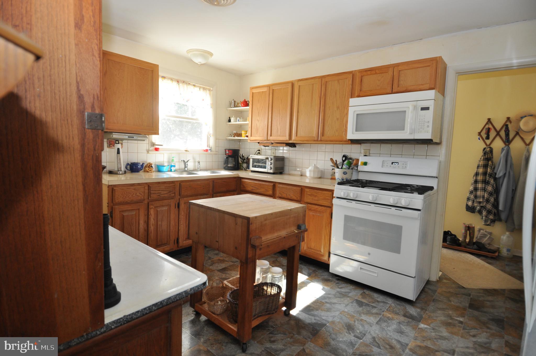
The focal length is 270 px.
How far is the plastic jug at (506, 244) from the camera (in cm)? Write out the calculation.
Endpoints: (507, 231), (505, 257)
Physical size: about 32.6 cm
Size in the image = sqrt((507 - 505)^2 + (257 - 231)^2) = 26 px
Depth = focal length * physical size / size in the image = 270 * 32.6 / 26 = 338.5 cm
